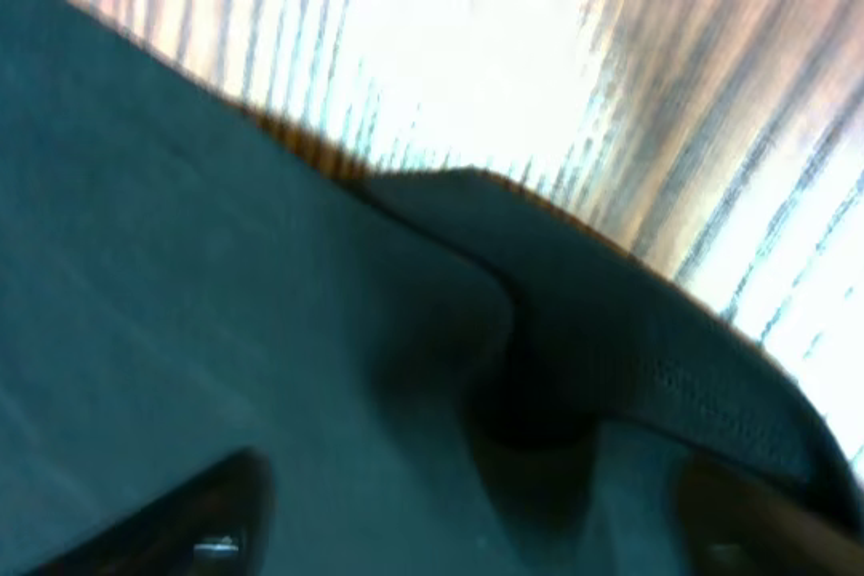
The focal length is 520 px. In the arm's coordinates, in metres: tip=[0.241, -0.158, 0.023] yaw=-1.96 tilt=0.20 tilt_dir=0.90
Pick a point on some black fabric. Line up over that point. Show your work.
Black fabric: pixel (479, 384)
Where the gripper would land: (490, 398)
Gap right in the picture ≈ -0.003 m
Gap up in the picture ≈ 0.004 m
Picture right, in the arm's axes = (cos(yaw), sin(yaw)) = (cos(-1.96), sin(-1.96)) = (-0.379, -0.925)
Picture up, in the arm's axes = (-sin(yaw), cos(yaw)) = (0.925, -0.379)
Move = gap right × picture right + gap up × picture up = -0.003 × (-0.379, -0.925) + 0.004 × (0.925, -0.379) = (0.005, 0.001) m
Goal = tip + move = (0.241, -0.158) + (0.005, 0.001) = (0.246, -0.157) m
Length of the move = √(0.005² + 0.001²) = 0.005 m
Lined up to begin with (within 0.02 m)? 0.005 < 0.02, so yes
